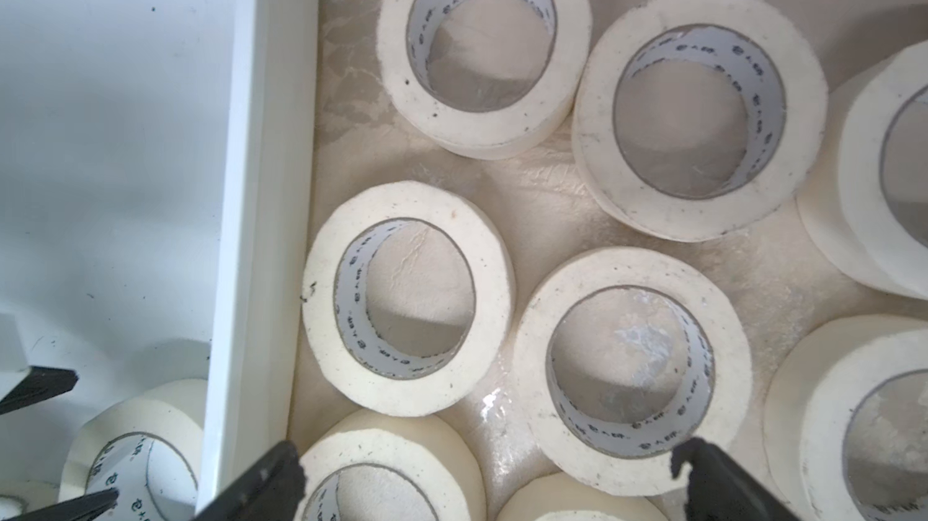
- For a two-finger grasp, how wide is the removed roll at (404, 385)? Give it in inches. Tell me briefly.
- The removed roll at (404, 385) is roughly 4.6 inches across.
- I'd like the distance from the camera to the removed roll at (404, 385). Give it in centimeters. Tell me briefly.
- From where the picture was taken, the removed roll at (404, 385) is about 22.5 centimeters away.
